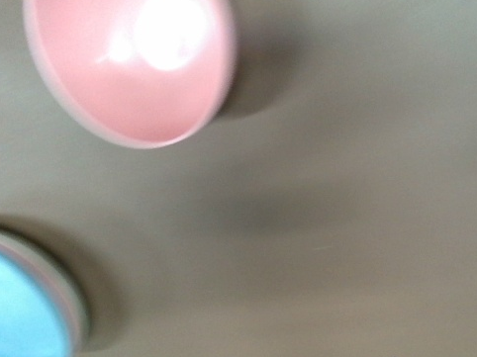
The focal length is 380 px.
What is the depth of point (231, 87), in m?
0.300
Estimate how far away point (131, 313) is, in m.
0.445
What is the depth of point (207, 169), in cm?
33.8
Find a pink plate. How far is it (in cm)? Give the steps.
Location: (137, 59)
Edges: (38, 67), (234, 67)
Apparent size = 234 - 38 = 196 px
True size ≈ 14.1 cm
Distance from the camera = focal length × true size / apparent size = 380 × 14.1 / 196 = 27.3 cm
